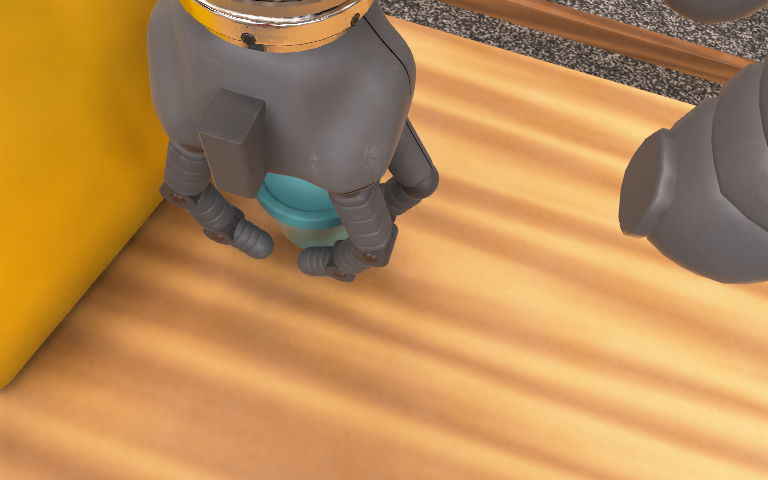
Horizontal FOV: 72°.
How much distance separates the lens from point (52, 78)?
0.220m

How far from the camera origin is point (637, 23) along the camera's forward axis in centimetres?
174.9

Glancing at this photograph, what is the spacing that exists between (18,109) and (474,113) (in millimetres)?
295

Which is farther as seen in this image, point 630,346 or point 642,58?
point 642,58

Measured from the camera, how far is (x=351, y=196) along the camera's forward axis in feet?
0.656

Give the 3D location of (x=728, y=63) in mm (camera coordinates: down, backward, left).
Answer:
(-430, -1288, -840)

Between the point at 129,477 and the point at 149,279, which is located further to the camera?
the point at 149,279

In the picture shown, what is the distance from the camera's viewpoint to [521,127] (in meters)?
0.406

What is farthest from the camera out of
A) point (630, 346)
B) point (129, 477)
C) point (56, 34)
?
point (630, 346)

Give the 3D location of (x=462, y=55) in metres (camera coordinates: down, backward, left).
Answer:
(-0.151, -0.434, -0.064)

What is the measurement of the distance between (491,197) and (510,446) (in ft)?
0.541

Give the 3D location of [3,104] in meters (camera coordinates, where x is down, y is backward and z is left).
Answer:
(-0.052, -0.204, 0.147)

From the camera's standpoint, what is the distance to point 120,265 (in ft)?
1.057

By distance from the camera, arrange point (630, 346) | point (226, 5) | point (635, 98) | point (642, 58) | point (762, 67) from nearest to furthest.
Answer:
1. point (762, 67)
2. point (226, 5)
3. point (630, 346)
4. point (635, 98)
5. point (642, 58)

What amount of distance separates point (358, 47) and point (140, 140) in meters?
0.184

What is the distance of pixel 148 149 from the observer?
30.3cm

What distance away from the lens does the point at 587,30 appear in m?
1.317

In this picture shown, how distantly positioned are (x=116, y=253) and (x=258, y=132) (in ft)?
0.677

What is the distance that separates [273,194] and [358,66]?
0.419 feet

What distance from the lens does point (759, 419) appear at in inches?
12.65

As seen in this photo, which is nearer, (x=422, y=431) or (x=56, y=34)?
(x=56, y=34)

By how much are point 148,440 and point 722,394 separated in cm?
33.7

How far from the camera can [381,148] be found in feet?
0.591
